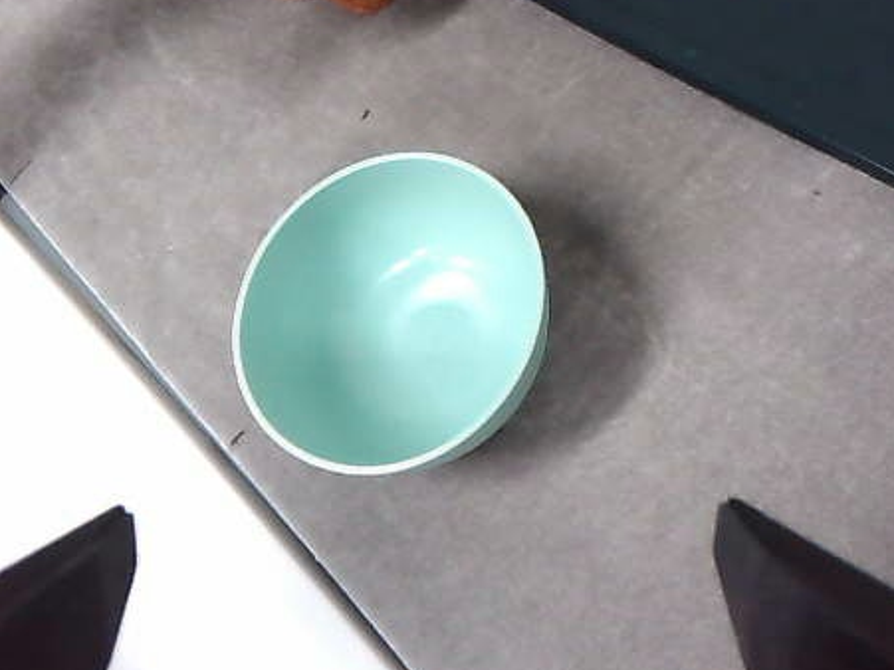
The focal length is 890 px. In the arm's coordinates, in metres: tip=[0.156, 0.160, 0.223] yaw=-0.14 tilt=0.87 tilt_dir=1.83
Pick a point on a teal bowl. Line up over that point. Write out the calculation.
Teal bowl: pixel (393, 312)
Where the gripper would land: (679, 640)
Offset right in the picture ≈ -0.101 m
Offset up in the picture ≈ 0.128 m
Picture right, in the arm's axes = (cos(yaw), sin(yaw)) = (cos(-0.14), sin(-0.14)) = (0.990, -0.140)
Picture up, in the arm's axes = (-sin(yaw), cos(yaw)) = (0.140, 0.990)
Move = offset right × picture right + offset up × picture up = -0.101 × (0.990, -0.140) + 0.128 × (0.140, 0.990) = (-0.082, 0.141) m
New position = tip + move = (0.156, 0.160) + (-0.082, 0.141) = (0.074, 0.301) m
Distance to move = √((-0.082)² + 0.141²) = 0.163 m
Lined up to begin with (within 0.02 m)? 0.163 ≥ 0.02, so no
